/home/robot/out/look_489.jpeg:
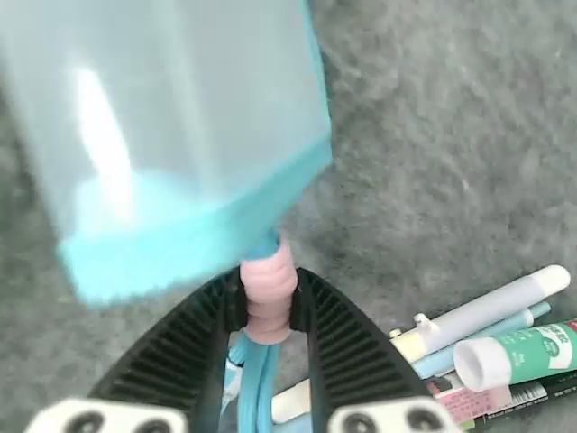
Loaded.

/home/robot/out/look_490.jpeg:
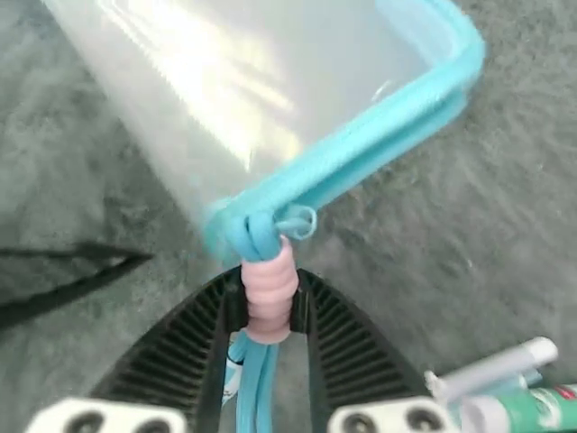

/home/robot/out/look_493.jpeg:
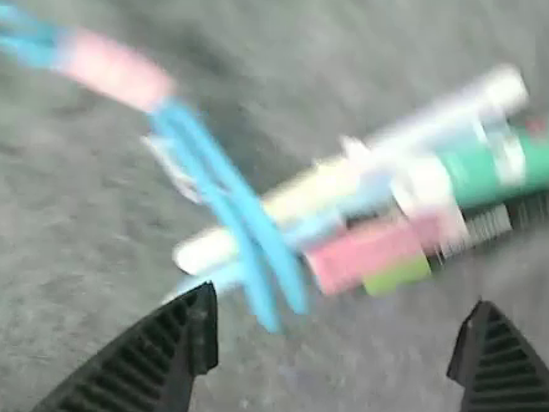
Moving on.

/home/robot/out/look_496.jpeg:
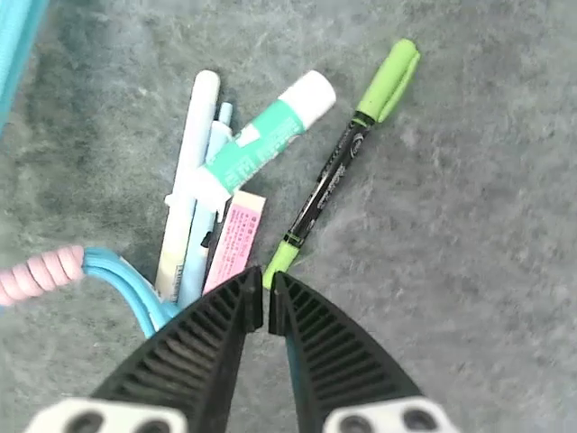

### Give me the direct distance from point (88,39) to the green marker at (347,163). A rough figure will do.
Around 15 centimetres.

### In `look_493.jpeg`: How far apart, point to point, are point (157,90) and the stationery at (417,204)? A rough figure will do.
Around 10 centimetres.

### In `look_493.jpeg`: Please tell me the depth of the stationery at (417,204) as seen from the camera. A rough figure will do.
Around 21 centimetres.

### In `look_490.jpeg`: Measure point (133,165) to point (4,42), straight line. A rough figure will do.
Around 9 centimetres.

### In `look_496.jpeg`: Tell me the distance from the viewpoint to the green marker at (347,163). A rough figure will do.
Around 21 centimetres.

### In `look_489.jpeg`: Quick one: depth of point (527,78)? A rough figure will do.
Around 18 centimetres.

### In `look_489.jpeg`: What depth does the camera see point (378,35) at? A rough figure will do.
Around 17 centimetres.

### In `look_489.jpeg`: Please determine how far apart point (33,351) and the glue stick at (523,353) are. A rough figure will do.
Around 21 centimetres.

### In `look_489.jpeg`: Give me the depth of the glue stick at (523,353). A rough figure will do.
Around 17 centimetres.

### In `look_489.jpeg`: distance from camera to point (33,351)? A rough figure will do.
Around 17 centimetres.

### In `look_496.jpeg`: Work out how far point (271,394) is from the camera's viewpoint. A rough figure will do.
Around 22 centimetres.

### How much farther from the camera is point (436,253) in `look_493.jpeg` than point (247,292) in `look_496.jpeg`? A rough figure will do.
10 centimetres.

